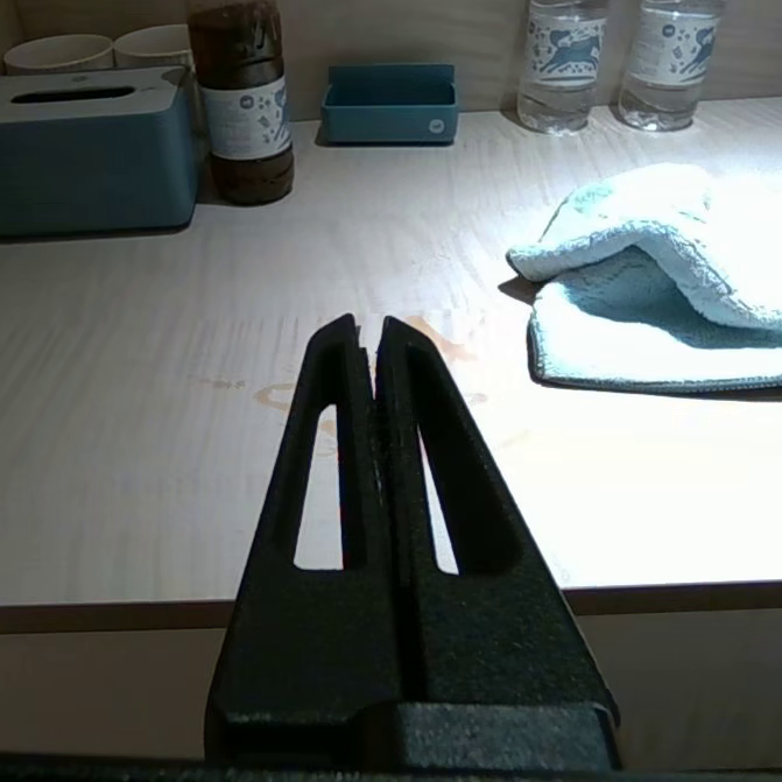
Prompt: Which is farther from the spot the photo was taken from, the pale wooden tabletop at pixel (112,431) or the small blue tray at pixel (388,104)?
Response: The small blue tray

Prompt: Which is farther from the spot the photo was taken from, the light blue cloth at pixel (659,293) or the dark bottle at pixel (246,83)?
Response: The dark bottle

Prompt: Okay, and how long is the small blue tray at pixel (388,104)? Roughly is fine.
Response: 12 cm

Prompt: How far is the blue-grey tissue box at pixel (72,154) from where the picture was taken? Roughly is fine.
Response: 52 cm

